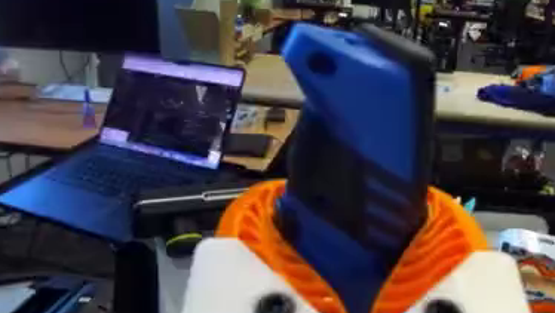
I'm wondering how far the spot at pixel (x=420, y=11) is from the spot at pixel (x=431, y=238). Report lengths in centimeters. 500.7 centimeters.
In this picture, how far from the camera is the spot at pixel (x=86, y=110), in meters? 1.753 meters.
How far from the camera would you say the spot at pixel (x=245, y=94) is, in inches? 85.0 inches.
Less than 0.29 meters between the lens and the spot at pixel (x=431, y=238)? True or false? True.
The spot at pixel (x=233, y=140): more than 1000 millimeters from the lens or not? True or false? True.
